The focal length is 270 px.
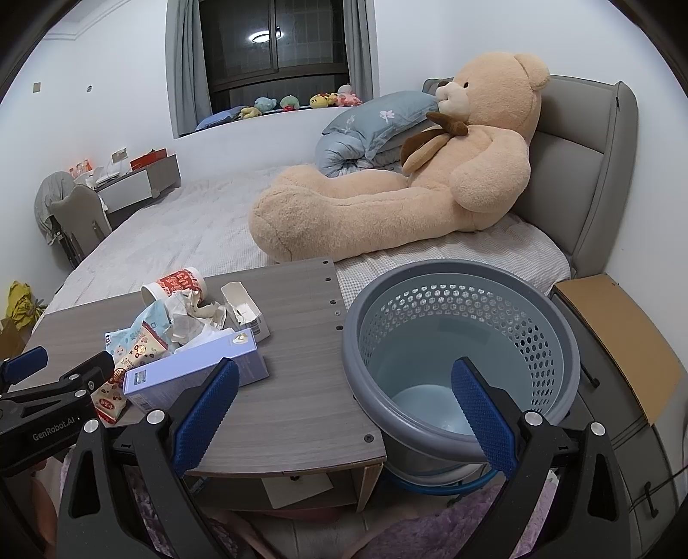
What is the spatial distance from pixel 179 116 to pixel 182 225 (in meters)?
1.206

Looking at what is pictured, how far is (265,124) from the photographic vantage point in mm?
1446

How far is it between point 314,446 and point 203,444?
14.0 cm

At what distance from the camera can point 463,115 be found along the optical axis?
64.4 centimetres

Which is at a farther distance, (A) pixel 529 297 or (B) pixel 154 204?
(B) pixel 154 204

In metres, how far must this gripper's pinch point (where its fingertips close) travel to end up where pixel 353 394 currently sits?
0.106

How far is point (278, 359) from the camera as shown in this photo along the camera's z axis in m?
0.264

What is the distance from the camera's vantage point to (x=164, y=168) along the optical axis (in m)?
1.288

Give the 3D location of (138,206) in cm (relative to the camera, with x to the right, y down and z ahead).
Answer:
(-133.7, -56.5, 124.9)

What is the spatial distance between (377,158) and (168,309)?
3.563 ft

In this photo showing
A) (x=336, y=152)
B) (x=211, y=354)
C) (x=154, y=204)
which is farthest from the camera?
(x=154, y=204)

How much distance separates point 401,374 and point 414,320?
10.5cm

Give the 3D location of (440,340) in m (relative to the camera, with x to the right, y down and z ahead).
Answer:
(0.157, 0.077, 0.411)

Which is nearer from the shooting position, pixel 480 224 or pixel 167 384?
pixel 167 384

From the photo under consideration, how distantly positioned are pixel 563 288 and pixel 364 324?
0.637 m

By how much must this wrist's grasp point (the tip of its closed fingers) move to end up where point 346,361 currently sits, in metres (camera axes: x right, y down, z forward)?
(0.000, 0.024, 0.102)

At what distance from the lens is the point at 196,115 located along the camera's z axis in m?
1.441

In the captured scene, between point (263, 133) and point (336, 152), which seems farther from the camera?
point (263, 133)

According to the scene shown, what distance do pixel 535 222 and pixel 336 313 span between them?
0.842m

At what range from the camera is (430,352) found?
42.5 centimetres

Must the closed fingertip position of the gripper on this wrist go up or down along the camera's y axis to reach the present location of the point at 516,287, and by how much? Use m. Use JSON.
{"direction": "up", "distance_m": 0.045}

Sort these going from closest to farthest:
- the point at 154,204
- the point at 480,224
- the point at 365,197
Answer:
the point at 365,197 < the point at 480,224 < the point at 154,204

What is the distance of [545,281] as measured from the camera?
0.561 metres

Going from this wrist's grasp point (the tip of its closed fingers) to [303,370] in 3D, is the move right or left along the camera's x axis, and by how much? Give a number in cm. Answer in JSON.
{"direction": "left", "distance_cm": 4.2}

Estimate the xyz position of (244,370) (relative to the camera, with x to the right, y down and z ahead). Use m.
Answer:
(-0.093, 0.071, 0.225)

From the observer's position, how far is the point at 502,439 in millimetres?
62

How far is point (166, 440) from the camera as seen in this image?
0.191 feet
